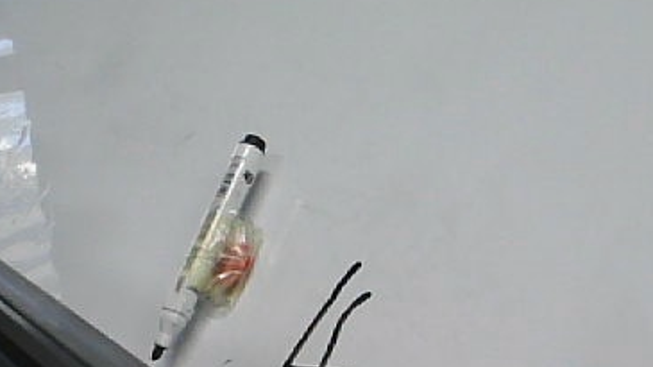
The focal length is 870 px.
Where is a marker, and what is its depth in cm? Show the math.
Location: (178, 310)
Opposite edges: (156, 358), (258, 137)
Size in the image = √((258 - 156)² + (358 - 137)²) = 243 px
Actual size ≈ 13.0 cm
Depth = focal length × actual size / size in the image = 870 × 13.0 / 243 = 46.5 cm
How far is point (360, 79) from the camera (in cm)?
47.9
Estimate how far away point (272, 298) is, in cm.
43.7
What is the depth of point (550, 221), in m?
0.37
